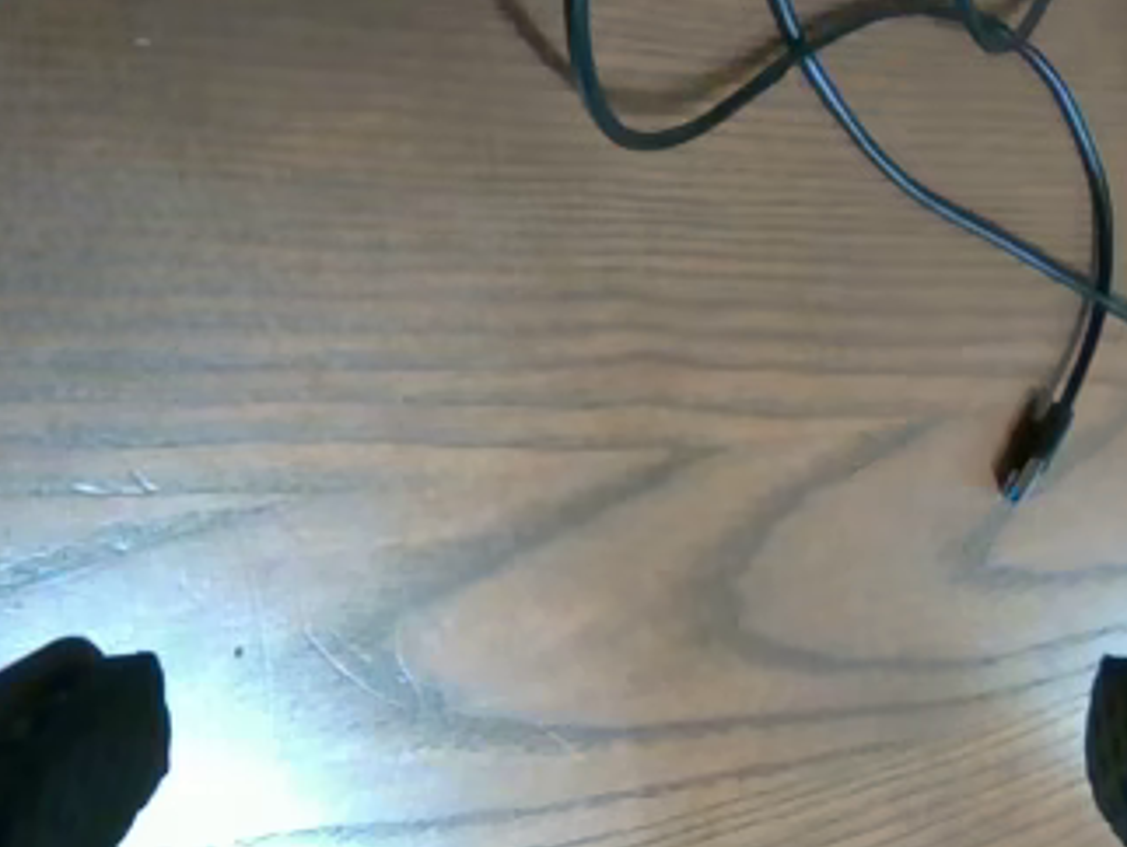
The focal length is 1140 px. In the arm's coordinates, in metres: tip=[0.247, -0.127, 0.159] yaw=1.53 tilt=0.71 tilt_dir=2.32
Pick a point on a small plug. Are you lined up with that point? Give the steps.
Small plug: pixel (1034, 442)
Where the gripper would land if it went straight down: (213, 477)
Offset right in the image ≈ 0.254 m
Offset up in the image ≈ -0.003 m
Image right, in the arm's axes = (cos(yaw), sin(yaw)) = (cos(1.53), sin(1.53)) = (0.041, 0.999)
Image up, in the arm's axes = (-sin(yaw), cos(yaw)) = (-0.999, 0.041)
Move = offset right × image right + offset up × image up = 0.254 × (0.041, 0.999) + (-0.003) × (-0.999, 0.041) = (0.013, 0.254) m
Target = tip + move = (0.247, -0.127) + (0.013, 0.254) = (0.260, 0.127) m
Distance to move = √(0.013² + 0.254²) = 0.254 m
Lined up (within 0.02 m)? 0.254 ≥ 0.02, so no
